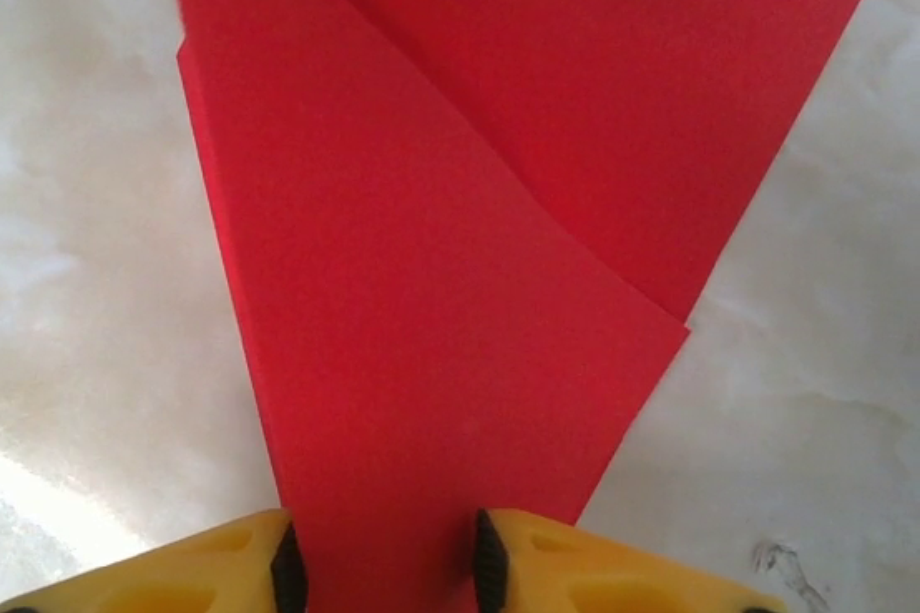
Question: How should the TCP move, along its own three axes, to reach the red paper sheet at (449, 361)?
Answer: 0.8 cm right, 2.2 cm up, 1.4 cm forward.

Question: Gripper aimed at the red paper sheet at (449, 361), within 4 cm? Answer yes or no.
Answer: Yes.

